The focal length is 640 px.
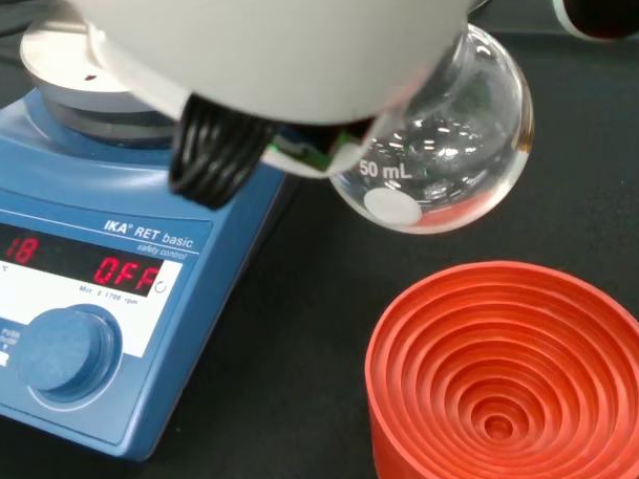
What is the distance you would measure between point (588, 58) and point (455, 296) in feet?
0.825

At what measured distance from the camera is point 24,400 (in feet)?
0.799

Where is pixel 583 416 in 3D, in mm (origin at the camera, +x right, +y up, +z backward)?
(87, -59, -214)

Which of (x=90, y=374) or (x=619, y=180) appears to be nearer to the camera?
(x=90, y=374)

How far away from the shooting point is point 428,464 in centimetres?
19.3

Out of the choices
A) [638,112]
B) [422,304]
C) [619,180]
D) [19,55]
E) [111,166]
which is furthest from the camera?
[19,55]

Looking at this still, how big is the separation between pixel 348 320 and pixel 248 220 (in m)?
0.064

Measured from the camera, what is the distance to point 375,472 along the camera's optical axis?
0.238 m

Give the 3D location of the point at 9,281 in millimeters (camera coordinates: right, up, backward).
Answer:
(-128, -17, -267)

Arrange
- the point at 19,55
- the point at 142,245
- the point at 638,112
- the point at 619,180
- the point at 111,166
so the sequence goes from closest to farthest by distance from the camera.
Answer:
the point at 142,245 → the point at 111,166 → the point at 619,180 → the point at 638,112 → the point at 19,55

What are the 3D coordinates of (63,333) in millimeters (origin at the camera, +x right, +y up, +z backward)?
(-94, -35, -236)

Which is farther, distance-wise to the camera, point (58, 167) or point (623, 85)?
point (623, 85)

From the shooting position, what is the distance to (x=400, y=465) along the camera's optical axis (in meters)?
0.199

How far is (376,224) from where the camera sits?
1.071 ft

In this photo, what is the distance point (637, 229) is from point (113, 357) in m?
0.242

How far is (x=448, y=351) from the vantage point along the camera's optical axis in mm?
236

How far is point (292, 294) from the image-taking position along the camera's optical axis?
30.1 centimetres

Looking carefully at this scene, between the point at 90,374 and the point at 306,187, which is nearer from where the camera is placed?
the point at 90,374

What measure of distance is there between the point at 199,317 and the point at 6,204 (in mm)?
108

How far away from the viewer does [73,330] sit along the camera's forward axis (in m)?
0.236

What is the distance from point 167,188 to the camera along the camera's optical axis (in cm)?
27.1

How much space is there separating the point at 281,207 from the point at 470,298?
0.117m

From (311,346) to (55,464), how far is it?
111mm
